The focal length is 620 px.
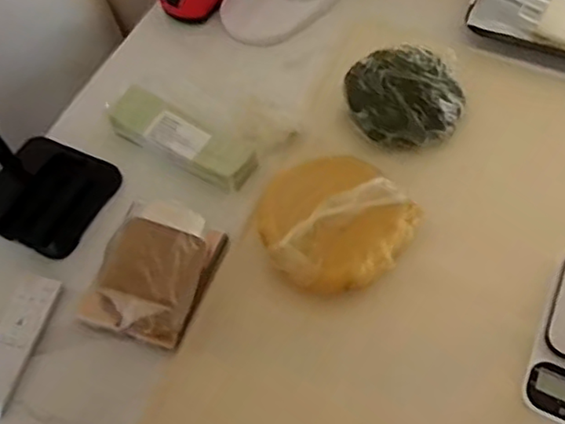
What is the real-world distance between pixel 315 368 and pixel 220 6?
51.5 centimetres

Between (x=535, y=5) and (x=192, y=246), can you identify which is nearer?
(x=192, y=246)

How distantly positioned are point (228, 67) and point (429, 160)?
28.8cm

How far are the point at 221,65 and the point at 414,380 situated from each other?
464 millimetres

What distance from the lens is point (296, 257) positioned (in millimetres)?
634

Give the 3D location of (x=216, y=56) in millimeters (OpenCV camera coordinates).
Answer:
(-87, -206, 830)

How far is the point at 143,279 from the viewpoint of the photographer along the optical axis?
554 mm

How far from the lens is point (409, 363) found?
59.4cm

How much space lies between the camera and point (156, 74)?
815 mm

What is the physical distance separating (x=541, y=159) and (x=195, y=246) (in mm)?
416

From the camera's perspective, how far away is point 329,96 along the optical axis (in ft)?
2.493

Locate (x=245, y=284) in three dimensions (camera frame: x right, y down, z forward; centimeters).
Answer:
(-3.7, 7.3, 63.9)

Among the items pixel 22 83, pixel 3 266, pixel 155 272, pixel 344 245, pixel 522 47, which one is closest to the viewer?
pixel 155 272

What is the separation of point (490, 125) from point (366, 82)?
162mm

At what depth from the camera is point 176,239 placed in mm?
581

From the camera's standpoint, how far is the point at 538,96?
0.748 metres

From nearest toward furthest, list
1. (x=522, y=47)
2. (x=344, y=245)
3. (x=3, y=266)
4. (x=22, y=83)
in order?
(x=344, y=245)
(x=3, y=266)
(x=522, y=47)
(x=22, y=83)

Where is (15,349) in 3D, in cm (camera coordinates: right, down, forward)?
(-25.2, 13.0, 62.7)

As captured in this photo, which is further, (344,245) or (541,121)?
(541,121)

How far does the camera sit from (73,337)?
650mm

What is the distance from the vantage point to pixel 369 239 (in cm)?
62.6

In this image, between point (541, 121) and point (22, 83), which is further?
point (22, 83)

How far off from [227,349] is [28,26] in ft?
1.683
